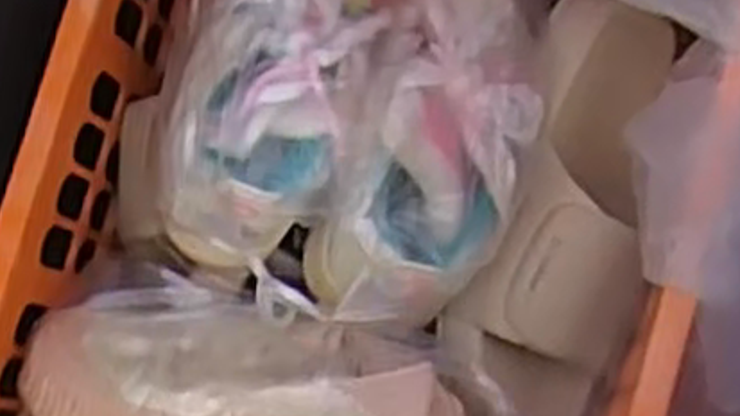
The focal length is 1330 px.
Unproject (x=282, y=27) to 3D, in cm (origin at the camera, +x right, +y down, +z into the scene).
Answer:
(-4.5, -9.3, 68.8)

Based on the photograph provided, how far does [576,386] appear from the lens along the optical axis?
31.20 inches

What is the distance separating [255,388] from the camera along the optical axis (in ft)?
2.28

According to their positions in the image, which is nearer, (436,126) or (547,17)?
(436,126)

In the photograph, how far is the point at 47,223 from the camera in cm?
75.4

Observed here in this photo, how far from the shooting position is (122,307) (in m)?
0.75

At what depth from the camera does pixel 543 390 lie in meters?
0.79

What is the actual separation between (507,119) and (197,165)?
167 mm

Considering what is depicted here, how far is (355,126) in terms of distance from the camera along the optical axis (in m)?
0.69

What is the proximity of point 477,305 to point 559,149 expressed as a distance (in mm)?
106

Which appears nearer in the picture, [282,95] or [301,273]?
[282,95]

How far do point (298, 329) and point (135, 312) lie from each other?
3.78 inches

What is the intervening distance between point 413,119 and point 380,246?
0.230 ft

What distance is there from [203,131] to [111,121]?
15.4 centimetres

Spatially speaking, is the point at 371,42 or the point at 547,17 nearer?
the point at 371,42

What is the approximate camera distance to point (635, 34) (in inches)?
31.05

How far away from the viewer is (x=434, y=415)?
716 mm

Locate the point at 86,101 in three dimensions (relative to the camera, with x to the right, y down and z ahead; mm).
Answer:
(-163, -62, 761)

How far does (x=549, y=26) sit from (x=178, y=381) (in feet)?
0.99

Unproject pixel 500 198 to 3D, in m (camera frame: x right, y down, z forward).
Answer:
(0.069, -0.005, 0.709)

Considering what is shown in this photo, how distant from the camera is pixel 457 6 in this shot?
2.395 ft
